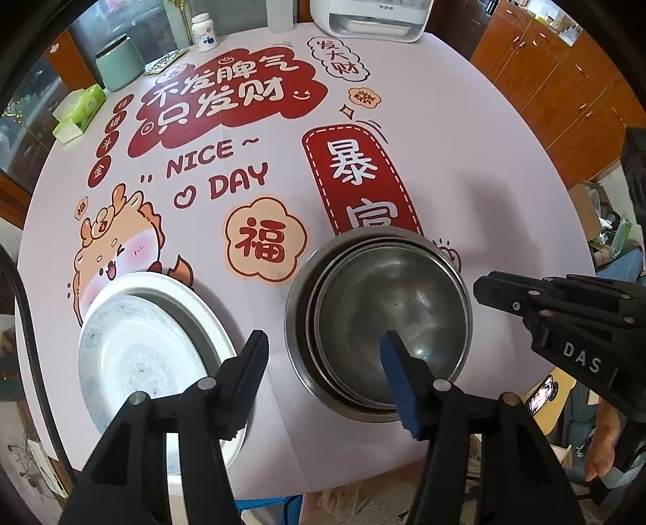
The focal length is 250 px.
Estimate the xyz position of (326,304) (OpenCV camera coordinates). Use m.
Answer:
(0.004, 0.021, 0.168)

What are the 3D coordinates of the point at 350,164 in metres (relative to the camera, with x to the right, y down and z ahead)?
(0.033, -0.127, 0.268)

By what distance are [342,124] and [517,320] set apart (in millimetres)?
338

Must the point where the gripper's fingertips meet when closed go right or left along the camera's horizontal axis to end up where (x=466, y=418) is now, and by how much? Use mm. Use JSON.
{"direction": "right", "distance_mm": 46}

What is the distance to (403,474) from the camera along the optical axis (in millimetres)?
188

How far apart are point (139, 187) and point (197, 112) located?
0.144m

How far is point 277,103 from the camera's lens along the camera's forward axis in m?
0.291

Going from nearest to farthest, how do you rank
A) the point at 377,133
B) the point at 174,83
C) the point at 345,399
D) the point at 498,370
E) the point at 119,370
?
the point at 345,399, the point at 119,370, the point at 498,370, the point at 377,133, the point at 174,83

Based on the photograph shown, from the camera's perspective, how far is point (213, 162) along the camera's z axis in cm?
26.1

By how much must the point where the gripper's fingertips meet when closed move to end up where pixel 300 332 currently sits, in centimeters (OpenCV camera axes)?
(-1.4, 0.6, 3.8)

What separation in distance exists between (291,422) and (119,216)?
320 millimetres

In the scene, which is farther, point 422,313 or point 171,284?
point 171,284

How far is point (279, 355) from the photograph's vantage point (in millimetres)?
215

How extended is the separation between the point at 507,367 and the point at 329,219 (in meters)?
0.275

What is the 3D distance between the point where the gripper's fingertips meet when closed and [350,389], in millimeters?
50

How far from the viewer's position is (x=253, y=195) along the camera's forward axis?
0.825 feet

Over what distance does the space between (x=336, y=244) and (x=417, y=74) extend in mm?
434

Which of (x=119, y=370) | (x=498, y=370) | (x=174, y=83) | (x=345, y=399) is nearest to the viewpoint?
(x=345, y=399)

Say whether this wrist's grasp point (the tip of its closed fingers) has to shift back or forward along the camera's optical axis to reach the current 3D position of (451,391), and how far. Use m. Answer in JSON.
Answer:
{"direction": "back", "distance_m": 0.059}

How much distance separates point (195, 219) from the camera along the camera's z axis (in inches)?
9.52

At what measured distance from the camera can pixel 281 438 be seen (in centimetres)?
19.5

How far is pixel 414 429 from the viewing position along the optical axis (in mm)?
67

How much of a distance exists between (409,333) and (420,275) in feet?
0.148

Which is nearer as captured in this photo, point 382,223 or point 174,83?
point 382,223

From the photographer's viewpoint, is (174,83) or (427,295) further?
(174,83)

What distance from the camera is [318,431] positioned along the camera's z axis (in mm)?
199

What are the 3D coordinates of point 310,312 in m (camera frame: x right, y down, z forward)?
(-0.007, 0.026, 0.168)
